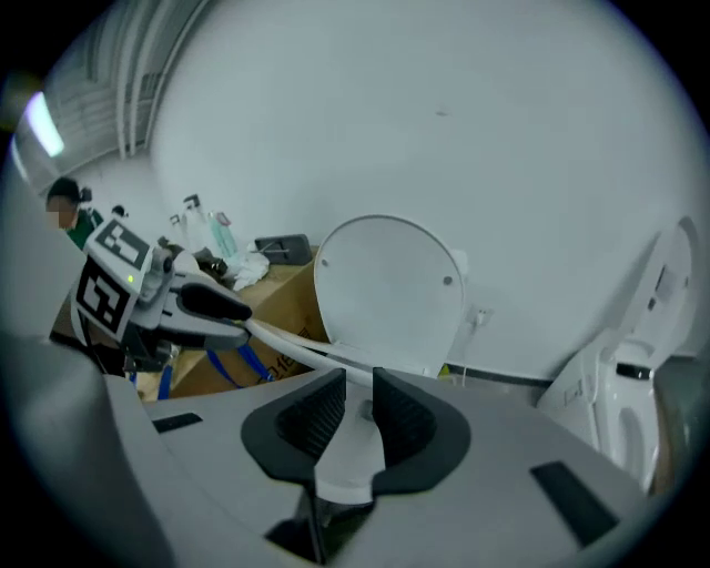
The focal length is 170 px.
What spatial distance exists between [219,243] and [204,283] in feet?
2.200

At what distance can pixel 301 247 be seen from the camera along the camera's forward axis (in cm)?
58.4

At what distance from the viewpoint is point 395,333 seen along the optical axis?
0.414 metres

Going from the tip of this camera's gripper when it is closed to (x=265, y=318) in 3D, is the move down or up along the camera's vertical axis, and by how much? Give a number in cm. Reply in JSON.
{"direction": "down", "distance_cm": 4.2}

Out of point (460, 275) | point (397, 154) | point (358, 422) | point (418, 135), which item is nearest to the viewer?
point (460, 275)

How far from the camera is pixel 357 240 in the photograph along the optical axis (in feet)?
1.111

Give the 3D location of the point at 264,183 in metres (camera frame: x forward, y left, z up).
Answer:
(0.631, 0.417, 0.460)

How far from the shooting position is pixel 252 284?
20.73 inches

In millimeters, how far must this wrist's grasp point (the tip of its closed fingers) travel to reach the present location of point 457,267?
258

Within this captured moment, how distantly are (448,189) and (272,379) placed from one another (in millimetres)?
728

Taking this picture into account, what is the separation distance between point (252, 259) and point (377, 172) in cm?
53.2

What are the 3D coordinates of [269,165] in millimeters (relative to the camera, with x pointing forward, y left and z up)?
(572, 373, 506)

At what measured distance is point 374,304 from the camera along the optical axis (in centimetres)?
40.0

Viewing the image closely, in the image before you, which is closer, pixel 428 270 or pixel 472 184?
pixel 428 270

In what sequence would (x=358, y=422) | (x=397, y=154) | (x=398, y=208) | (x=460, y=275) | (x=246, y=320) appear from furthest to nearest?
(x=358, y=422) > (x=398, y=208) > (x=397, y=154) > (x=460, y=275) > (x=246, y=320)

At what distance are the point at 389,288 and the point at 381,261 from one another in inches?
2.54

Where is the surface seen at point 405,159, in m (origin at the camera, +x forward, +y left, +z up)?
(0.383, -0.130, 0.343)

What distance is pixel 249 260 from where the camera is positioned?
56.5 cm

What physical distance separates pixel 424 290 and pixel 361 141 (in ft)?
1.483

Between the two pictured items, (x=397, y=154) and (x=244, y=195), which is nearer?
(x=397, y=154)

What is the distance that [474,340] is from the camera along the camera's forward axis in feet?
1.988

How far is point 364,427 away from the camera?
517 mm

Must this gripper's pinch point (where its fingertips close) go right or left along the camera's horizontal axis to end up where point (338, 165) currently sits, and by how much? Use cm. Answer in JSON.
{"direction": "left", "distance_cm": 5.2}

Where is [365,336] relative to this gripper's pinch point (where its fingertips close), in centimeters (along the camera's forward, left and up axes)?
(37.0, -3.0, -9.6)

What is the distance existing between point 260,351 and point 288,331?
119 millimetres

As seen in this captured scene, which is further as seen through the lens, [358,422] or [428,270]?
[358,422]

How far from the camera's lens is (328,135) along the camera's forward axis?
42.1cm
